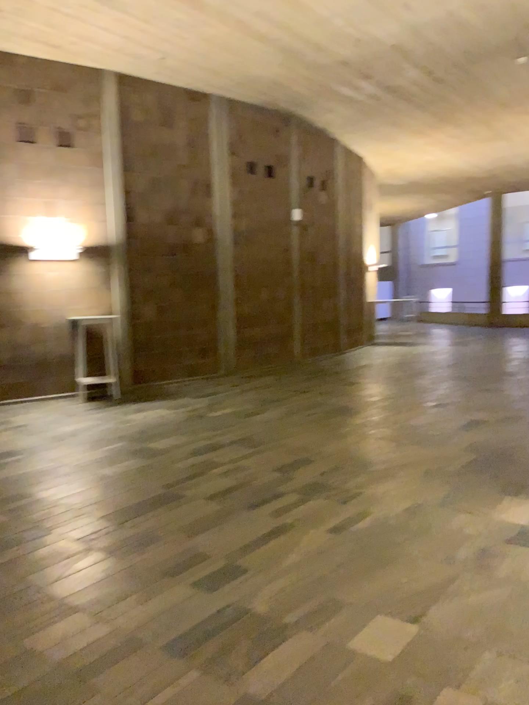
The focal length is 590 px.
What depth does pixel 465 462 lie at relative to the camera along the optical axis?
4602 millimetres

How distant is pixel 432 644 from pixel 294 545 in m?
1.07

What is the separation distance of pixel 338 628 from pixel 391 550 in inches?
31.9

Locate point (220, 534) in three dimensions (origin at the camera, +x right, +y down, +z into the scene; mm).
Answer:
(-252, 1112, 3443)

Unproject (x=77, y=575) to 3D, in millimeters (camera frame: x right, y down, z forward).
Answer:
(-944, 1171, 2975)

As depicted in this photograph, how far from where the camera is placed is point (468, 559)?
10.0 ft

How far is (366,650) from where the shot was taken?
231 cm

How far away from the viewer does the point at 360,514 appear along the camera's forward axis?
12.1ft

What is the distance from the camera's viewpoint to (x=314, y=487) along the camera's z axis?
165 inches

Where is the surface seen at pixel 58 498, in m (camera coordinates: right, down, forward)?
(-1.43, 1.07, 4.09)

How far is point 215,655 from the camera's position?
2.30 m

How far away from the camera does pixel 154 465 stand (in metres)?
4.79

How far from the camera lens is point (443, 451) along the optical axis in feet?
16.1

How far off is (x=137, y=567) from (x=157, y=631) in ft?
2.00

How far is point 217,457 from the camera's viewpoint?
196 inches
